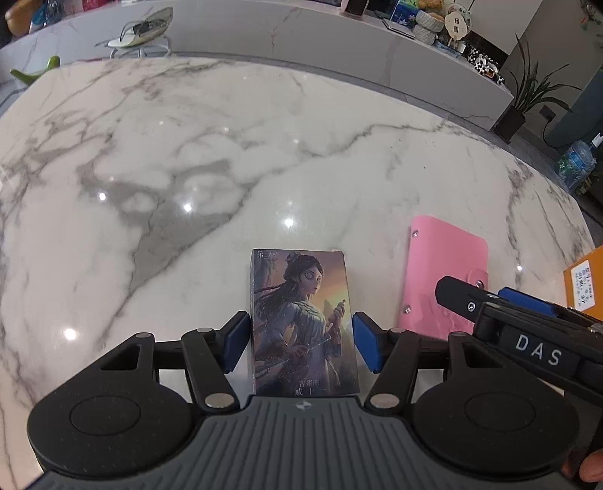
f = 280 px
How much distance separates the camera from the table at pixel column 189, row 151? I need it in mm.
220 millimeters

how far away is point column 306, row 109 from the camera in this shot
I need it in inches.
11.1 inches

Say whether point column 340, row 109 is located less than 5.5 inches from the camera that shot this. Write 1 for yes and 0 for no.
0

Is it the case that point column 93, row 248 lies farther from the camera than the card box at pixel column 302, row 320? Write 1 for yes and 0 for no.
1

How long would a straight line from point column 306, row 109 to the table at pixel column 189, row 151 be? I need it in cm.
14.0 centimeters

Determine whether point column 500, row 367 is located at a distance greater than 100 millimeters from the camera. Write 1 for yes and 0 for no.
0

